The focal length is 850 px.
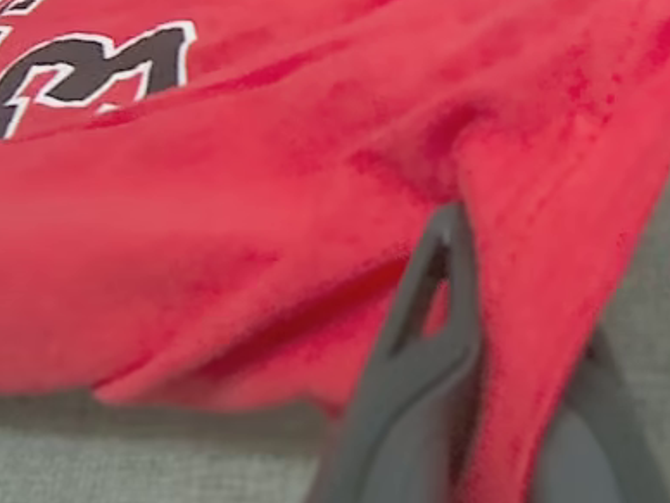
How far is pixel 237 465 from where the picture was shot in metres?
0.16

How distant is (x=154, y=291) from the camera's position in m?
0.16

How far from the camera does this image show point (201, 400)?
15.9 cm

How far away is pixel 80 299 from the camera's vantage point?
169mm

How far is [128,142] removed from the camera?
18.7 cm

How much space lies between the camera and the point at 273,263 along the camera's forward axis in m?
0.14

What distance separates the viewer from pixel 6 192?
19.7cm

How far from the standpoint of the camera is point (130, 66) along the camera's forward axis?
0.23 meters

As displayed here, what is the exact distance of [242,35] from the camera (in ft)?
0.70
